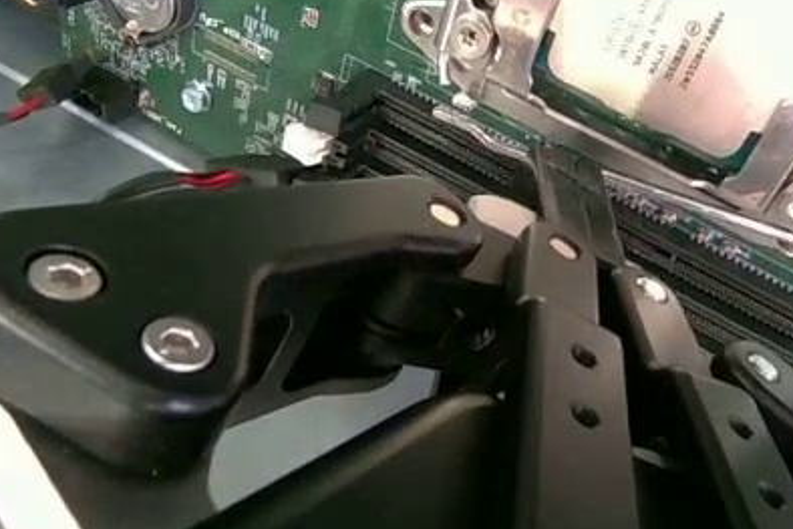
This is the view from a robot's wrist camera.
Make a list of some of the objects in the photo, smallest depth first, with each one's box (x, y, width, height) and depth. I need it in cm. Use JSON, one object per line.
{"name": "black cable connector", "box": [207, 155, 111, 34], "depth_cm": 17.4}
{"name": "black cable connector", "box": [18, 56, 119, 67], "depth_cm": 20.0}

